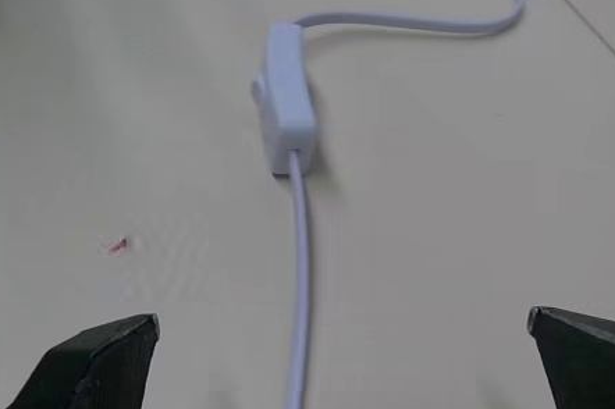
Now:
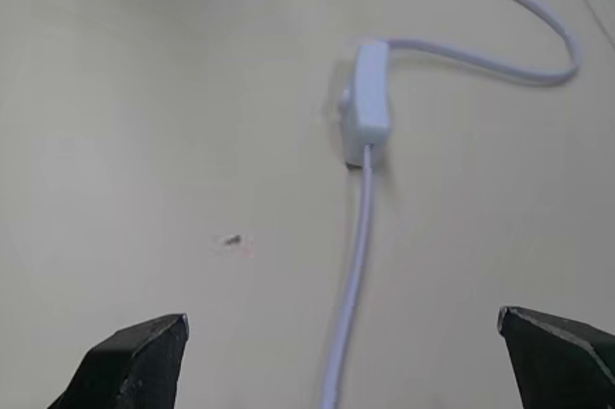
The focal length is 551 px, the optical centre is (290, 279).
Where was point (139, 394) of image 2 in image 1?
on the gripper
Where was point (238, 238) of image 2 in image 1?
[126, 241]
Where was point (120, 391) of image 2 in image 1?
on the gripper
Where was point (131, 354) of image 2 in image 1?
on the gripper
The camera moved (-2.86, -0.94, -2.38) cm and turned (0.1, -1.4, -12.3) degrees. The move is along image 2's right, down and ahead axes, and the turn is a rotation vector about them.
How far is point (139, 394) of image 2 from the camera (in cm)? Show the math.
Same point in image 1: it moves with the camera, so can't triangulate
Depth by eye ≈ 7.6 cm
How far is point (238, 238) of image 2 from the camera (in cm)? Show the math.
Same point in image 1: (126, 241)
Lens distortion: small
With the camera's turn undone = (126, 241) rotated by (-0.1, 1.4, 12.3) degrees = (152, 210)
Parallax in x = 152 − 238 = -86 px
Pixels from centre = 152 − 290 = -138 px
Depth = (focal length × move right − pixels from centre × move ahead) / parallax = (551 × (-2.86) − (-138) × (-2.38)) / (-86) = (-1575.86 − 328.44) / (-86) = -1904.3 / (-86) = 22.1 cm
